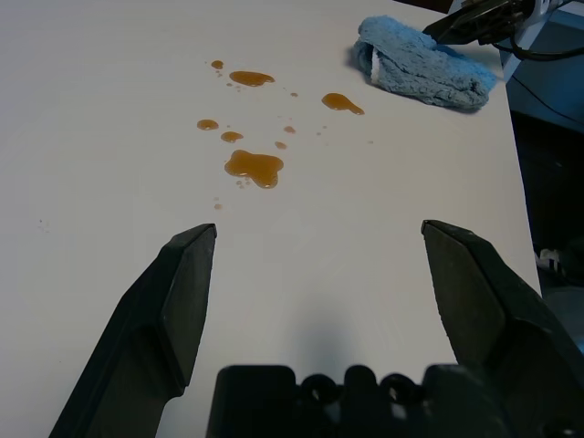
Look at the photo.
I need to know: is the point at 189,299 over 2.4 in from the camera? -> Yes
What's the distance from my viewpoint to the point at 466,69? No need to be exact. -> 16 in
In this photo, does the point at 420,364 lie less than 4 in from the point the shot was taken from? -> No
how far is it the point at 492,14 to the point at 420,364
No need to be exact. -> 17 in
